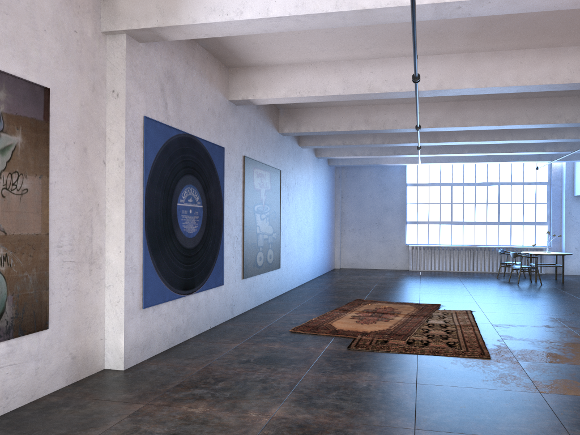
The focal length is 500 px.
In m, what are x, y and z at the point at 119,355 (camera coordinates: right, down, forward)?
(-1.98, 1.32, 5.19)

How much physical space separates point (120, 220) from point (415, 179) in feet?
44.3

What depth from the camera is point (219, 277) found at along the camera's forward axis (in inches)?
298

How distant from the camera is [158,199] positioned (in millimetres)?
5810

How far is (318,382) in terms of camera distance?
4.82 metres

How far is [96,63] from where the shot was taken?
5040 millimetres

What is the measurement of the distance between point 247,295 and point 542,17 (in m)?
6.06

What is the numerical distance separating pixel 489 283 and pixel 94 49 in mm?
11298

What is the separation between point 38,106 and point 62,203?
2.85 feet

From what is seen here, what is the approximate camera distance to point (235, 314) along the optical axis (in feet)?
27.1

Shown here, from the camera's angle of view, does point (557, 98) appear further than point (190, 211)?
Yes

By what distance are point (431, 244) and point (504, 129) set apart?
6491mm

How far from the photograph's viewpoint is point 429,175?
17.3 metres

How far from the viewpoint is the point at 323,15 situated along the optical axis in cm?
466

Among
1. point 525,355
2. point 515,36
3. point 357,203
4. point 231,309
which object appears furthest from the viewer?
point 357,203

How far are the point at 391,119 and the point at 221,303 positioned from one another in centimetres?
511

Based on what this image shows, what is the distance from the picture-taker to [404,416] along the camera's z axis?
13.0 feet

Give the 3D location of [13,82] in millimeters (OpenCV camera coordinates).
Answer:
(-2388, -1168, 4025)

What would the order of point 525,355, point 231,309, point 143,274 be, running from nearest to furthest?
point 143,274, point 525,355, point 231,309

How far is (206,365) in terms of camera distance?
538 cm

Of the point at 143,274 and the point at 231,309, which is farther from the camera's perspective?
the point at 231,309

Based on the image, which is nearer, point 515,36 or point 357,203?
point 515,36

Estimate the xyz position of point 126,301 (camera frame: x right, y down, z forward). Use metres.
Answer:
(-1.92, 0.76, 5.21)
